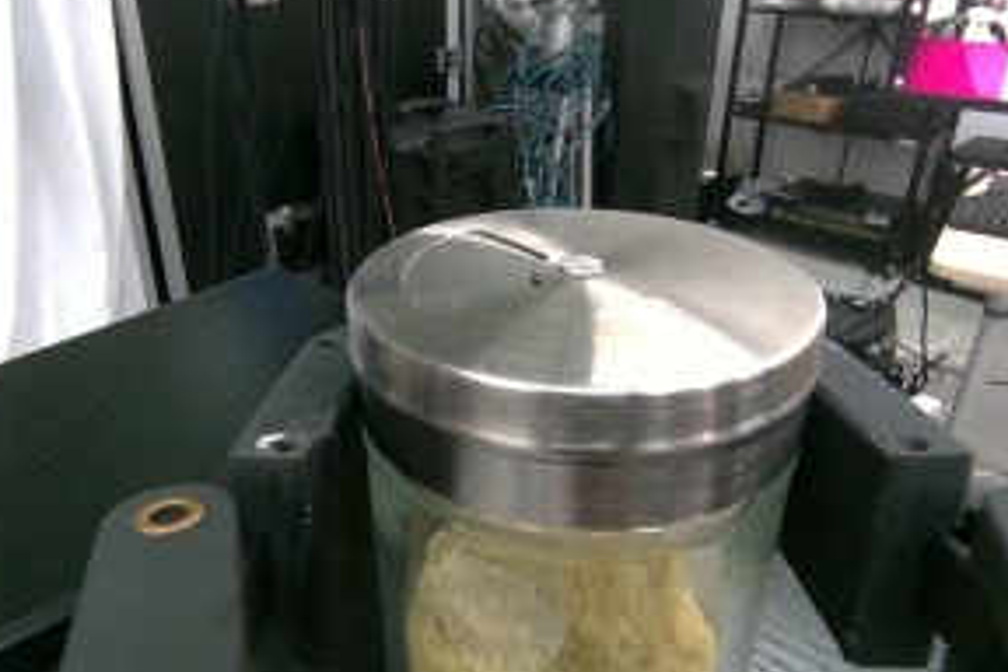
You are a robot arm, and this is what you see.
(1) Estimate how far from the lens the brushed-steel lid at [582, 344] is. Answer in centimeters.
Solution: 7.0cm
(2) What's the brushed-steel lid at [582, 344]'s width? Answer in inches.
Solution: 1.8in
